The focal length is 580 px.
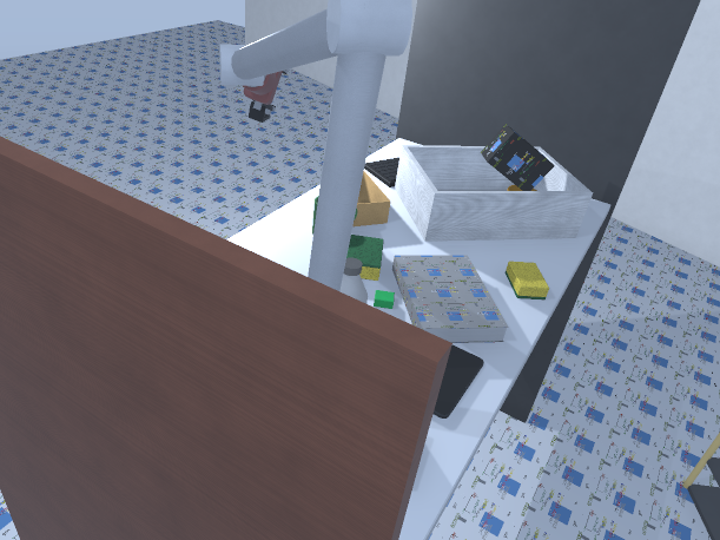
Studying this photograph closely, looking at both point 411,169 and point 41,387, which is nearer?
point 41,387

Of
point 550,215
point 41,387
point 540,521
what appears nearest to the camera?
point 41,387

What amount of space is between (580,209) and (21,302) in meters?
1.168

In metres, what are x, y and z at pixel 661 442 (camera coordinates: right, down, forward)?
(1.056, 0.605, 2.061)

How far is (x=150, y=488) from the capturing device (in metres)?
0.603

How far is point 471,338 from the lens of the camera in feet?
3.388

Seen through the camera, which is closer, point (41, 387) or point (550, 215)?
point (41, 387)

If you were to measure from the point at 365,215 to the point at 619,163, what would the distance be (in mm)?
702

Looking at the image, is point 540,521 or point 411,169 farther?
point 540,521

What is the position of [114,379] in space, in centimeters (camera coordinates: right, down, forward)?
(-22.9, 10.2, 53.2)

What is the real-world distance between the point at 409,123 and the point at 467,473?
111.6 cm

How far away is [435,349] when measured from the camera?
0.323 meters

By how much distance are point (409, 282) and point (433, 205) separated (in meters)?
0.231

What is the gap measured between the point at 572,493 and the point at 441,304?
113.4 cm

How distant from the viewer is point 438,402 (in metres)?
0.895

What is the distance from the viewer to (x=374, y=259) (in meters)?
1.154

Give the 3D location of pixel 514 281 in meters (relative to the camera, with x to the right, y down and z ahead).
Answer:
(0.312, 0.023, 1.182)

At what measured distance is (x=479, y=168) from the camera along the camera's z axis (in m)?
1.522

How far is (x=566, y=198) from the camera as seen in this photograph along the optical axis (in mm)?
1326

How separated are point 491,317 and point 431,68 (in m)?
0.905

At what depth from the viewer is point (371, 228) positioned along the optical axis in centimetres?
133.1

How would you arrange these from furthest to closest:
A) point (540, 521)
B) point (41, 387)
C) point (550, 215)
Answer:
point (540, 521), point (550, 215), point (41, 387)

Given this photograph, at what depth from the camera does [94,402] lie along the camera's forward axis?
580mm
